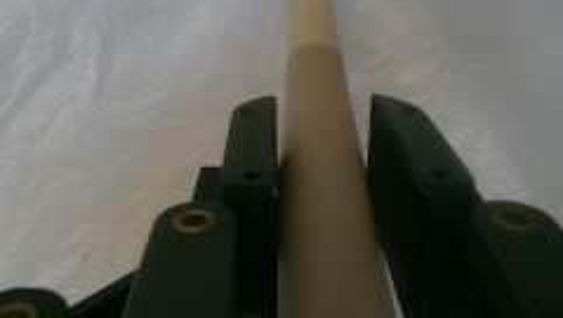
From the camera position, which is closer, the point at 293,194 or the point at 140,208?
the point at 293,194

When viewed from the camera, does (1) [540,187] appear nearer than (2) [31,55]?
Yes

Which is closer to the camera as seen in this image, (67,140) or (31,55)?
(67,140)

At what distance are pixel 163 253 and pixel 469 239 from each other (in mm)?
42

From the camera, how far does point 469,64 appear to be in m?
0.17

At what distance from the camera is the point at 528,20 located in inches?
6.90

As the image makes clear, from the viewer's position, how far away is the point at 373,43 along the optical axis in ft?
0.58

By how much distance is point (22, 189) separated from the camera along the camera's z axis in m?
0.15

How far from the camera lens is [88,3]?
21.1 cm

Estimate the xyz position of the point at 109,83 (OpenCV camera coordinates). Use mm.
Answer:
(-61, -27, 180)

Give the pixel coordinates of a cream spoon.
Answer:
(314, 41)

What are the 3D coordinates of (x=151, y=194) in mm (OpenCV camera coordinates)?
(-37, 10, 148)

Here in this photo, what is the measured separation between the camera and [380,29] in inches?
7.17

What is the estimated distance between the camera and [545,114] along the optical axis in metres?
0.15

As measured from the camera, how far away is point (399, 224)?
84 mm

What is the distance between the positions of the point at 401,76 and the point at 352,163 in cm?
8.2

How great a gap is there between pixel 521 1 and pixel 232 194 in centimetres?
15.4

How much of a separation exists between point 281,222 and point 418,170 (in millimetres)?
24
